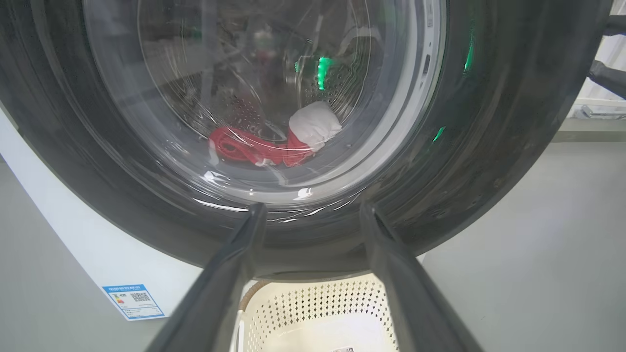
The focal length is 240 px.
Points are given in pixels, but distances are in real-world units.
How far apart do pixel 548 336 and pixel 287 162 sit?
1.997 feet

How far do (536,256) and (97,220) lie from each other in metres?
0.936

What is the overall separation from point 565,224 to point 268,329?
0.920 metres

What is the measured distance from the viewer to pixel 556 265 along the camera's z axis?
0.575 m

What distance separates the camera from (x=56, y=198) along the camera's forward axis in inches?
10.69

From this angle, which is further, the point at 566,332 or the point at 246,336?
the point at 566,332

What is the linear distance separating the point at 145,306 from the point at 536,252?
92.3 cm

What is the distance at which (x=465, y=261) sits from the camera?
0.586 metres

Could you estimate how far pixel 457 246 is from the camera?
0.628 m

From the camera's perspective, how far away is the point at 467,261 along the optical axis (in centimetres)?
58.9

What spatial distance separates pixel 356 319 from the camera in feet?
1.495

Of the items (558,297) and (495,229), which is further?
(495,229)

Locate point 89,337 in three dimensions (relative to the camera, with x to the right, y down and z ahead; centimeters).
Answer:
(-42.3, 31.5, 41.6)

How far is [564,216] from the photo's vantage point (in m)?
0.736

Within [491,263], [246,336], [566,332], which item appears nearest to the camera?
[246,336]

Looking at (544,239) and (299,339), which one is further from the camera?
(544,239)

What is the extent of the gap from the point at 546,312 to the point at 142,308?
808mm

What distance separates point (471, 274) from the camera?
55.5cm

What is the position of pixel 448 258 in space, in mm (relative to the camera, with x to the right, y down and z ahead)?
(343, 224, 595)

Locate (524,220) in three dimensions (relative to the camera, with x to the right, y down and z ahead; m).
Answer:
(0.660, 0.158, 0.718)

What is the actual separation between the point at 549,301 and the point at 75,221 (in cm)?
88.5

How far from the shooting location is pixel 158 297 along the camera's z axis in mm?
400

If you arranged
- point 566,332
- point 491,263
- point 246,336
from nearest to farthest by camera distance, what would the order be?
1. point 246,336
2. point 566,332
3. point 491,263
